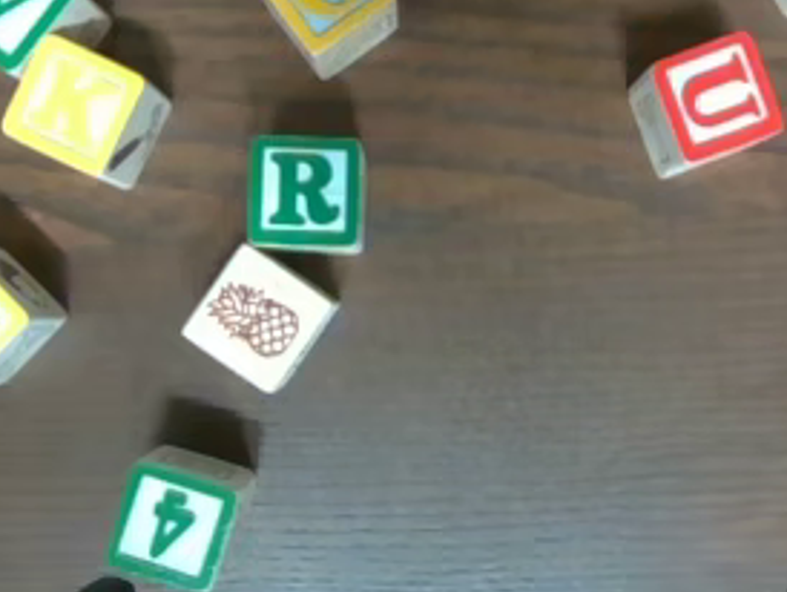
### If the pineapple block at pixel [259, 317] were nudged slightly leftward in the image, would it get farther sideways from the red-faced block at pixel [708, 104]?
[1] no
[2] yes
2

### When the red-faced block at pixel [708, 104] is pulled away from the yellow-edged block at pixel [87, 113], which side of the red-faced block at pixel [708, 104] goes first, right or left?
[1] right
[2] left
1

### With pixel rows counted downward from the top edge, which has the larger row number, the pineapple block at pixel [259, 317] or the yellow-edged block at pixel [87, 113]?
[1] the pineapple block
[2] the yellow-edged block
1

### With zero at the image's left edge, would a horizontal ruler reading at the pineapple block at pixel [259, 317] exceed one at the yellow-edged block at pixel [87, 113]?
[1] yes
[2] no
1

